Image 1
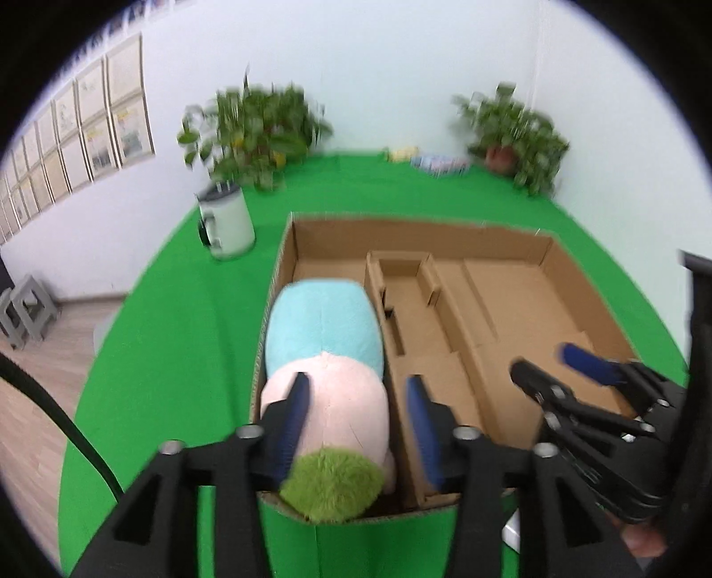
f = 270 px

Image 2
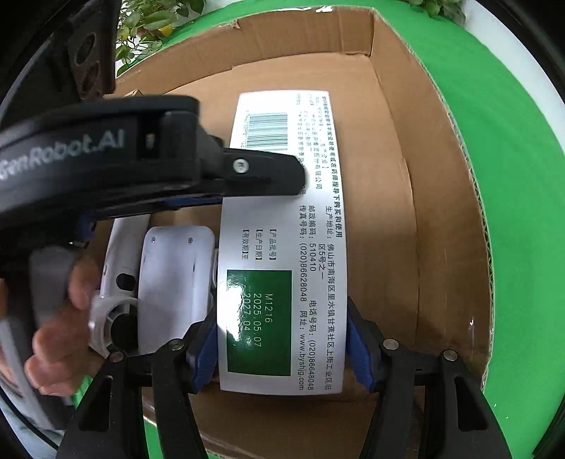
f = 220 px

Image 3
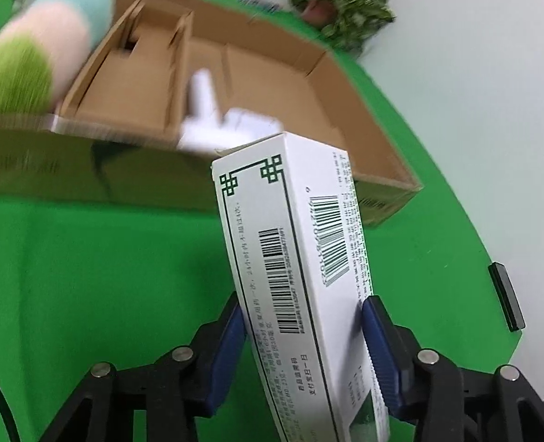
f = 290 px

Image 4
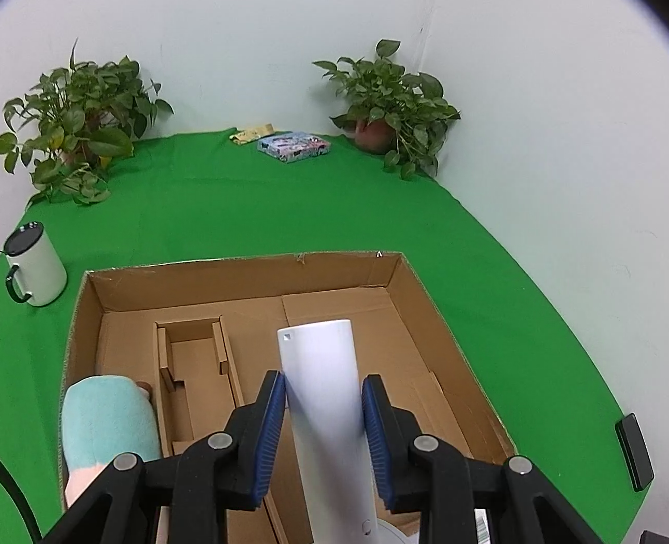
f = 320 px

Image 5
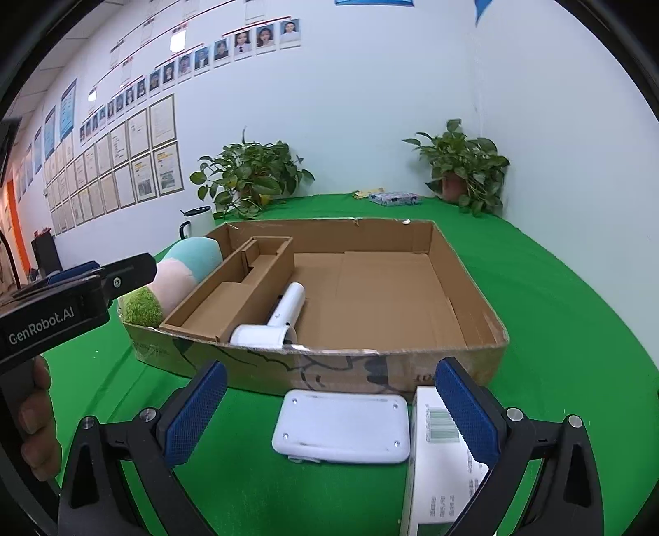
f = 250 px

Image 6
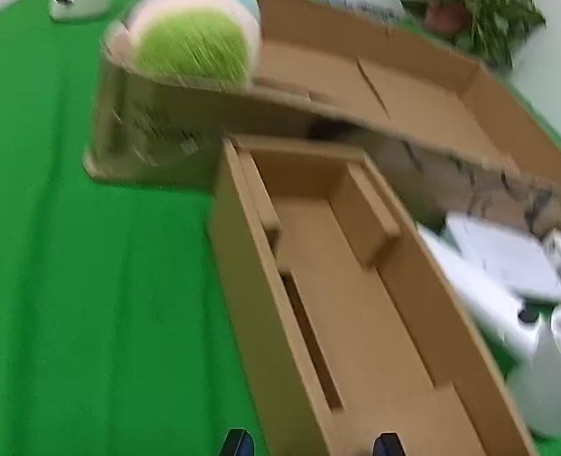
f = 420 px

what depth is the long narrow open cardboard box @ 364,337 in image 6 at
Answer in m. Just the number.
0.184
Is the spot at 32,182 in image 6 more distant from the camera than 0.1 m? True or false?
True
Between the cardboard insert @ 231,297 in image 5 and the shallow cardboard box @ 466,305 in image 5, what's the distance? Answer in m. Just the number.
0.290
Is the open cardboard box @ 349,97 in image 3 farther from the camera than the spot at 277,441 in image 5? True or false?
True
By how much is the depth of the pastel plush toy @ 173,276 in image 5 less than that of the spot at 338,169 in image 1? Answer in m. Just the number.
0.540
